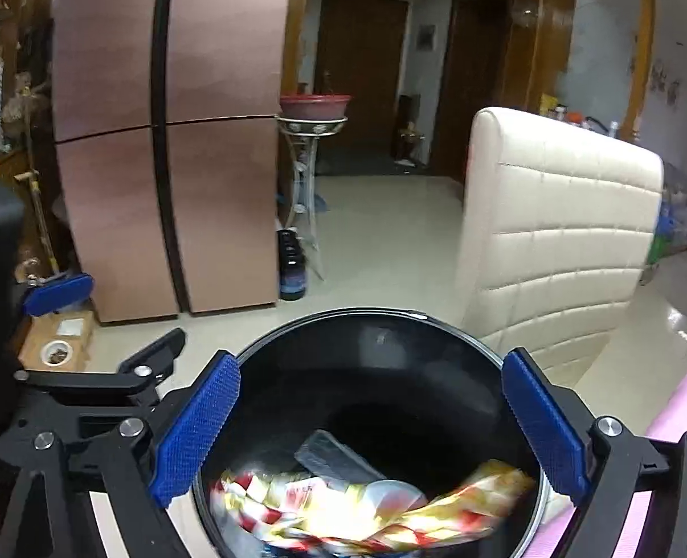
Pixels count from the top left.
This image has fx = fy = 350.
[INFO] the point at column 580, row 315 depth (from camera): 44.5 centimeters
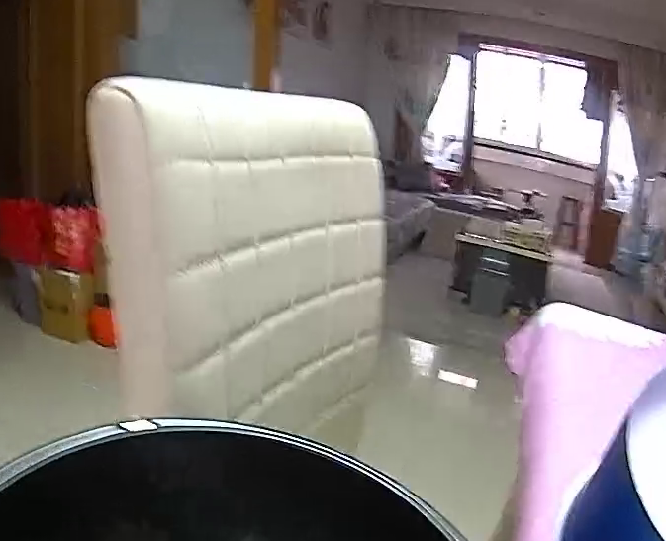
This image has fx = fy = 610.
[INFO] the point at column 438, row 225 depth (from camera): 475.0 centimeters
